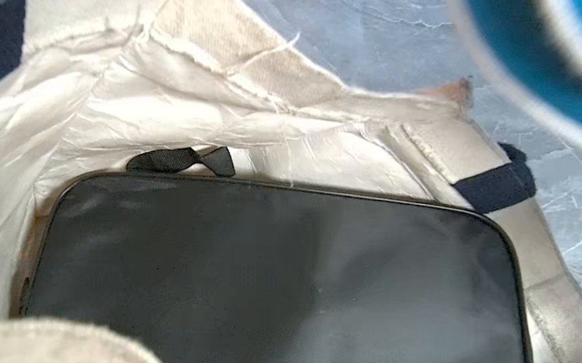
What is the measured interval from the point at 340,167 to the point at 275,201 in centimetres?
4.7

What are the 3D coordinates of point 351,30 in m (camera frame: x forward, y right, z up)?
(0.493, 0.055, 0.141)

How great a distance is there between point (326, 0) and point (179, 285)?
1.179 ft

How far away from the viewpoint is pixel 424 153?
29.0 centimetres

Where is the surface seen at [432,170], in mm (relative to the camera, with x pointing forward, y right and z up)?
(290, 80, 4)

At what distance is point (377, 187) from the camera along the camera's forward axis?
0.965 ft

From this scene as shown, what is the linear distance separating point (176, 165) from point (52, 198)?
8.1 cm

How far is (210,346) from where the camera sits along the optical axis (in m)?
0.234

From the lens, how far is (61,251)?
241 mm

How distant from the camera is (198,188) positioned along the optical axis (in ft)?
0.893

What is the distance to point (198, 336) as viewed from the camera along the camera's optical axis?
235mm

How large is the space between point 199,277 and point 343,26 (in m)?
0.330

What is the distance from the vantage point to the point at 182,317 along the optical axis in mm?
238

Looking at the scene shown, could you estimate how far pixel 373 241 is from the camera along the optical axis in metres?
0.271

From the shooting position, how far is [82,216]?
25.3cm

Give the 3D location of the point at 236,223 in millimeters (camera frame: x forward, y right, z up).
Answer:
(266, -35, -24)
